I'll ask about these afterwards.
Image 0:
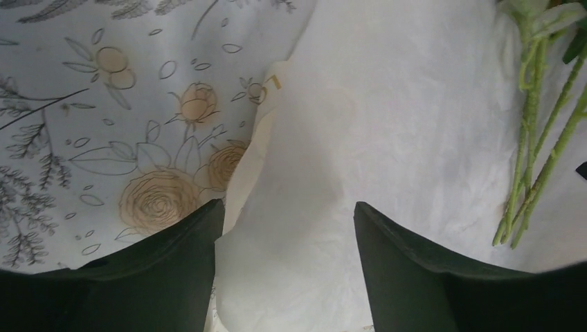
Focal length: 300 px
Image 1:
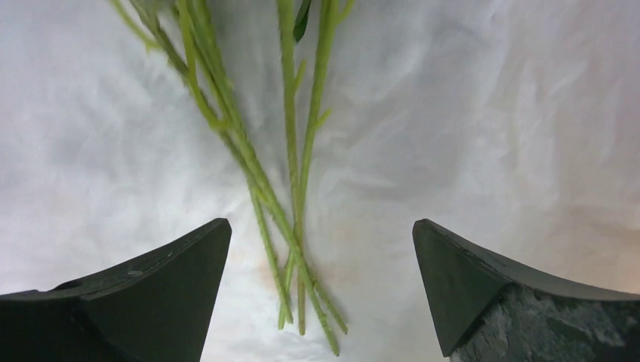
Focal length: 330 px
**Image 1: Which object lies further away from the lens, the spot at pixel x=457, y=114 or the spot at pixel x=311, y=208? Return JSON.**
{"result": "spot at pixel x=311, y=208"}

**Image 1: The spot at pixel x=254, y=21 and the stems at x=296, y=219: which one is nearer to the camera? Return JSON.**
{"result": "spot at pixel x=254, y=21"}

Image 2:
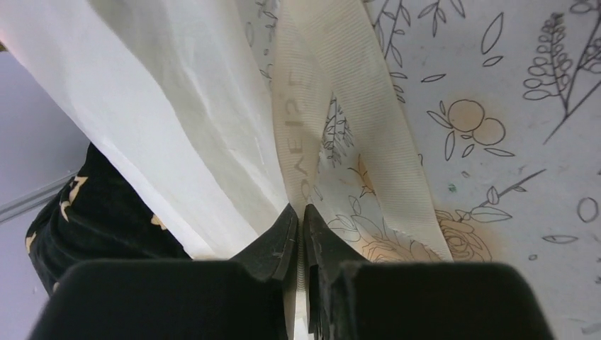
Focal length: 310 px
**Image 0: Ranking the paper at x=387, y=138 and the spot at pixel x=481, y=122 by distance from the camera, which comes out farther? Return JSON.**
{"result": "spot at pixel x=481, y=122"}

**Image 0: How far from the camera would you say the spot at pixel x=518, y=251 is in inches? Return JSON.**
{"result_in": 16.2}

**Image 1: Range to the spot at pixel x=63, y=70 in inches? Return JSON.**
{"result_in": 6.6}

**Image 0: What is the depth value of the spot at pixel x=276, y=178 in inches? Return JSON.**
{"result_in": 6.8}

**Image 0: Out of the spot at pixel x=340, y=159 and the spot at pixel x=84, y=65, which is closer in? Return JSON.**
{"result": "spot at pixel x=84, y=65"}

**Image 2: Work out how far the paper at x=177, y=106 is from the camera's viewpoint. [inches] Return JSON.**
{"result_in": 6.7}

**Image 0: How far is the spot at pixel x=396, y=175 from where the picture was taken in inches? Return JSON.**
{"result_in": 8.9}

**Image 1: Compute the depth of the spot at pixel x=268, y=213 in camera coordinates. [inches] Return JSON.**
{"result_in": 8.4}

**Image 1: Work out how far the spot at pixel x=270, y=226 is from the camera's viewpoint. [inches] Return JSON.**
{"result_in": 8.6}

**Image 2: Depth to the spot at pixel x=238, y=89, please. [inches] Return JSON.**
{"result_in": 5.9}

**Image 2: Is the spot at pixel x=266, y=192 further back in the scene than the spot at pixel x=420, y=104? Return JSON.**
{"result": true}

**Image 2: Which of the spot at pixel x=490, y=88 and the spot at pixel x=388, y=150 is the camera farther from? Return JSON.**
{"result": "spot at pixel x=388, y=150"}

